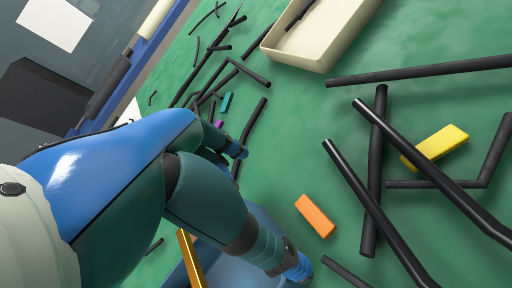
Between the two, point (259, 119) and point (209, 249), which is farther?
point (259, 119)

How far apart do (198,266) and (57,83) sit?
241.2 cm

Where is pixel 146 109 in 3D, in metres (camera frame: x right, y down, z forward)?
(-0.423, -0.133, 0.796)

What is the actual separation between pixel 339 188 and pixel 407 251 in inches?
3.25

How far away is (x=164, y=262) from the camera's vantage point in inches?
14.19

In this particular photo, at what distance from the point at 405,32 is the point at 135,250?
341mm

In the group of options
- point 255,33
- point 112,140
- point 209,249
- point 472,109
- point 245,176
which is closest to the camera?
point 112,140

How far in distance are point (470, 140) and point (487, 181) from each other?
43mm

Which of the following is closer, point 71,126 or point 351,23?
point 351,23

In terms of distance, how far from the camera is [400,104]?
0.23m

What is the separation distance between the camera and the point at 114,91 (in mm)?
1619

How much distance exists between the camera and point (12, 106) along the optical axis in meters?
1.70

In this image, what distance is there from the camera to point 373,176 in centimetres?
19.7

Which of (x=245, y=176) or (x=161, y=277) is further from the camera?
(x=161, y=277)

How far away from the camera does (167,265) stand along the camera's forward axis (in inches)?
13.88

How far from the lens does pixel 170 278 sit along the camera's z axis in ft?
0.83

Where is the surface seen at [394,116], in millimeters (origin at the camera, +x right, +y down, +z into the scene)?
(150, -30, 224)

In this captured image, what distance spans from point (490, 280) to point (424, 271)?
4.2 centimetres

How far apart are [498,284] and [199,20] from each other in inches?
39.75

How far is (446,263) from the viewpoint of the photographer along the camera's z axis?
0.16 m

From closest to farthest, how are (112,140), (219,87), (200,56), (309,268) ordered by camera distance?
(112,140) → (309,268) → (219,87) → (200,56)

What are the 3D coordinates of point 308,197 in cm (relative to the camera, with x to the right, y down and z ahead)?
(6.2, 6.3, 24.2)

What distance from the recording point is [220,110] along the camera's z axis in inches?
17.08
